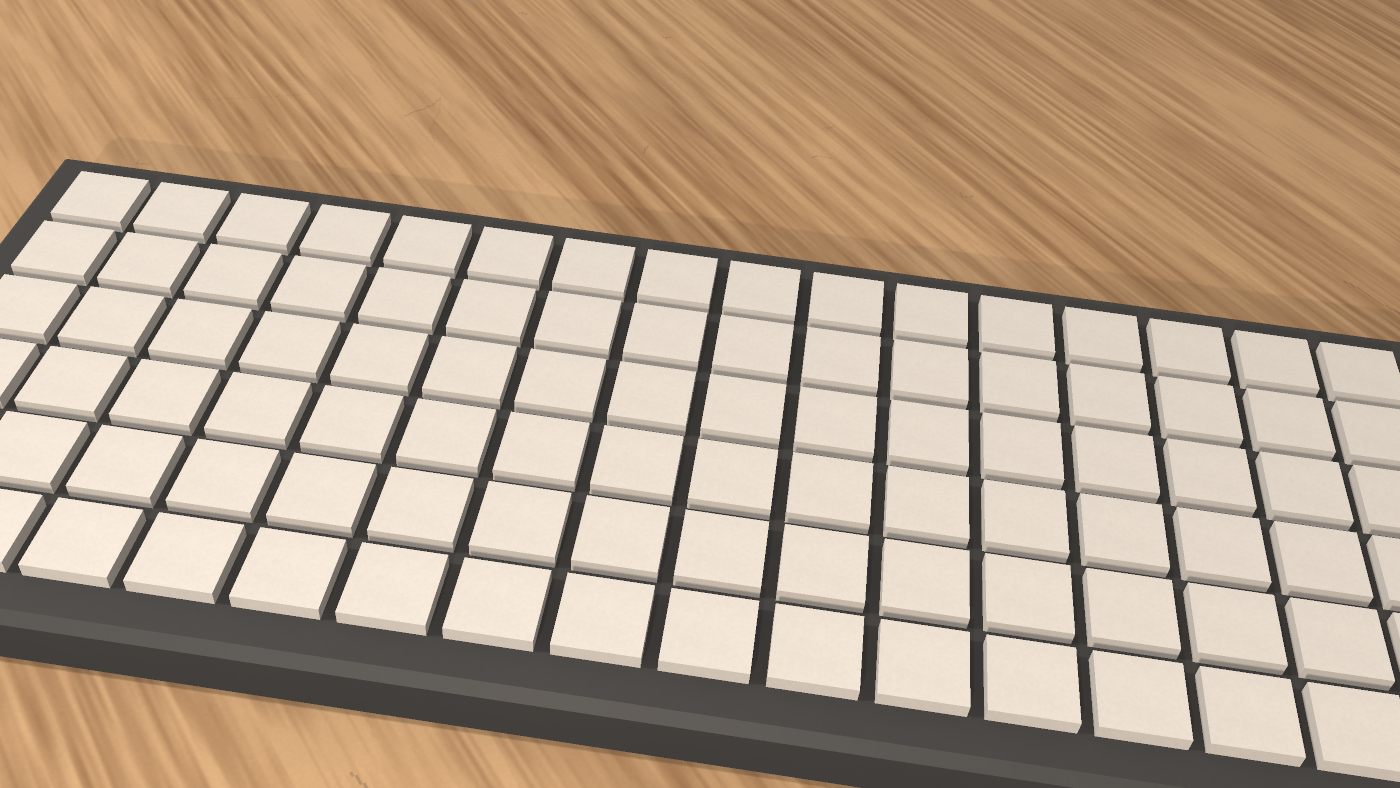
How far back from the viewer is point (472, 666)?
0.821 feet

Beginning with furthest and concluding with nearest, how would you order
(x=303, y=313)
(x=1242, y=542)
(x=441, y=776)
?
(x=303, y=313)
(x=1242, y=542)
(x=441, y=776)

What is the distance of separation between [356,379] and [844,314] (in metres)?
0.105

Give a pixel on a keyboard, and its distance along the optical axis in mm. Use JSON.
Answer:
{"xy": [691, 496], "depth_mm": 278}

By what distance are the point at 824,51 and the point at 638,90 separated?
2.39 inches

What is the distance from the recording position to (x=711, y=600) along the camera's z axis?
260mm

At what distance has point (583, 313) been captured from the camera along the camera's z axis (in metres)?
0.313

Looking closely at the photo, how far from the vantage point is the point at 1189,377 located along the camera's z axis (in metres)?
0.315

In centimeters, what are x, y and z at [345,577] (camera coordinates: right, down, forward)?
(-6.4, 3.3, 26.2)

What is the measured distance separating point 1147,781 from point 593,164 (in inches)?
8.37

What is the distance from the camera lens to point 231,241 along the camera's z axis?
12.74 inches

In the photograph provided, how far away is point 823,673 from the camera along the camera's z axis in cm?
25.1

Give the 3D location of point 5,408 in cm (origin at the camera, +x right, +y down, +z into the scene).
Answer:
(-13.7, 0.3, 28.5)

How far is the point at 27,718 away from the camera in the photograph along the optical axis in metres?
0.253

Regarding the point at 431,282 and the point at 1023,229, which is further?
the point at 1023,229

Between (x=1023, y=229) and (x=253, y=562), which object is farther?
(x=1023, y=229)

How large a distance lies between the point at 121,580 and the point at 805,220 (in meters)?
0.188

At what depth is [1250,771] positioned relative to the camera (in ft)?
0.808
